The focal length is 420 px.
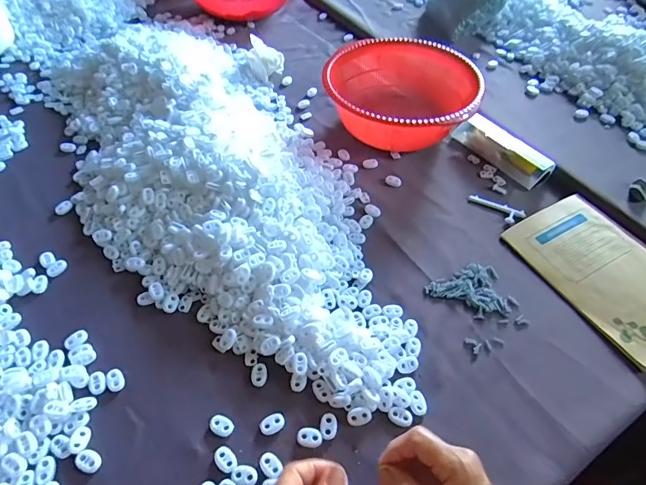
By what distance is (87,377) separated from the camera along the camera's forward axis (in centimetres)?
41.6

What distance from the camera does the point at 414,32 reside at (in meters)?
0.91

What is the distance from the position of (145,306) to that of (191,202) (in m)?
0.14

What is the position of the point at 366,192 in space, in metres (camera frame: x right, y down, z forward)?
(0.062, -0.072, 0.598)

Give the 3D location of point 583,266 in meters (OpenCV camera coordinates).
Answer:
(0.316, 0.029, 0.508)

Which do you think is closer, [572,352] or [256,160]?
[572,352]

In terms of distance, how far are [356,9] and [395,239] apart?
28.04 inches

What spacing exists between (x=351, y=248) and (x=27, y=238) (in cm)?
41.5

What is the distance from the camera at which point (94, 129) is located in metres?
0.66

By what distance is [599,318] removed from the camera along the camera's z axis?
47.3cm

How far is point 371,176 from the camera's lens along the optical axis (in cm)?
61.9

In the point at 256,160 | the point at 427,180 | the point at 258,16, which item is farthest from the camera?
the point at 258,16

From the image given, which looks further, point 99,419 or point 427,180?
point 427,180

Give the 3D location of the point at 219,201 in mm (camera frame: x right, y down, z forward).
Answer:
(-128, -51, 516)

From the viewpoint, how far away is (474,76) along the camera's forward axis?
65.3 centimetres

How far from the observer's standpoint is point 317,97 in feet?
2.47

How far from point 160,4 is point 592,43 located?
94.6 cm

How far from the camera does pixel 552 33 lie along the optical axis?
844 millimetres

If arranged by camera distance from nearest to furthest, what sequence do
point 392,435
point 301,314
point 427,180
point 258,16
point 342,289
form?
1. point 392,435
2. point 301,314
3. point 342,289
4. point 427,180
5. point 258,16

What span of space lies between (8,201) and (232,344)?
1.352ft

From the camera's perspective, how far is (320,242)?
502 mm

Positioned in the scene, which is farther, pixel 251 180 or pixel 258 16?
pixel 258 16

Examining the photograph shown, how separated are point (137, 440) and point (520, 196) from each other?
0.56 metres
